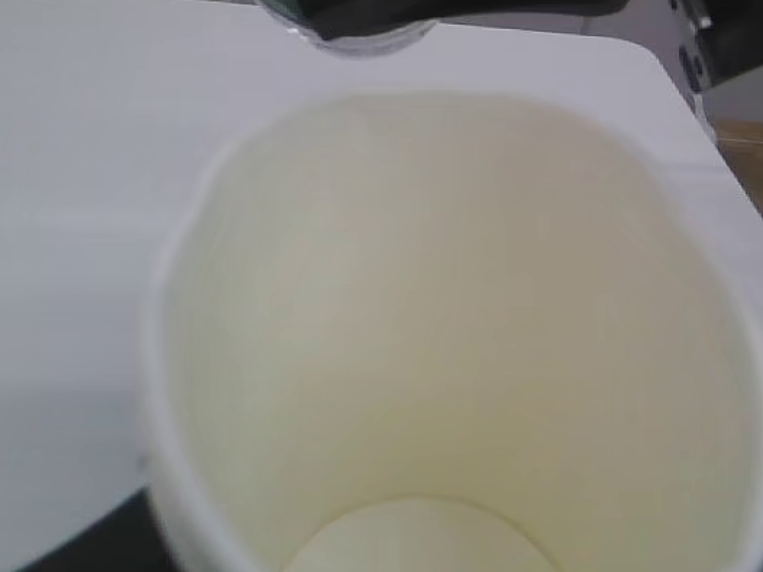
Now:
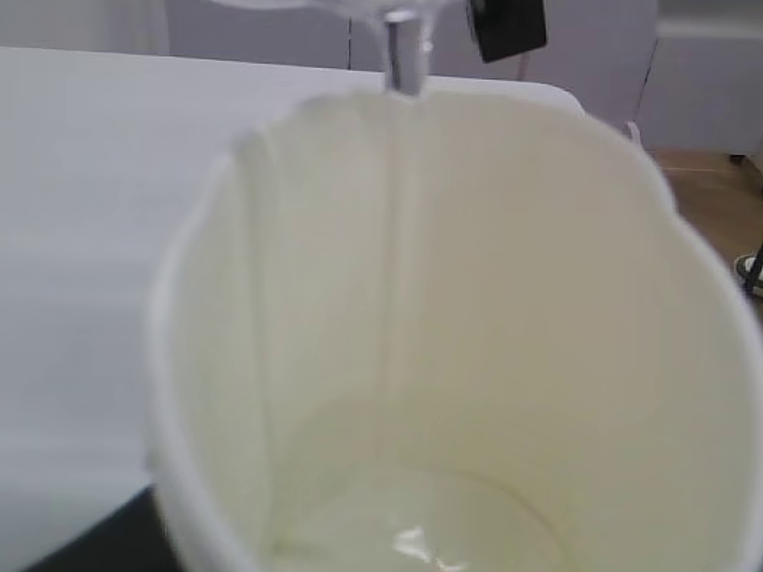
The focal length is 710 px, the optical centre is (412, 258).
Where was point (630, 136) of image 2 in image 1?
[693, 104]
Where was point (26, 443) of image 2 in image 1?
[125, 359]
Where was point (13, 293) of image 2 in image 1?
[106, 219]
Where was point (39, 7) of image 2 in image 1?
out of view
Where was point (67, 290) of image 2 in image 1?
[156, 219]
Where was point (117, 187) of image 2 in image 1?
[200, 124]
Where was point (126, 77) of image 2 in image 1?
[204, 18]
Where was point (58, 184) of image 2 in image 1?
[144, 119]
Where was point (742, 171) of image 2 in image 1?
out of view
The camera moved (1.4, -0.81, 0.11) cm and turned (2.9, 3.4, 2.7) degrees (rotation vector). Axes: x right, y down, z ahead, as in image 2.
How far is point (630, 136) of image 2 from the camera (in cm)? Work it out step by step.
In image 1: (693, 104)
Lens distortion: small
Without the rotation = (693, 104) rotated by (-2.9, -3.4, -2.7) degrees = (636, 132)
Shift in x = 636 - 630 = 6 px, too small to triangulate
Depth by eye ≈ 196.7 cm
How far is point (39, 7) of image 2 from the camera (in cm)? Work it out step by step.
In image 1: out of view, so can't triangulate
Depth by eye ≈ 99.6 cm
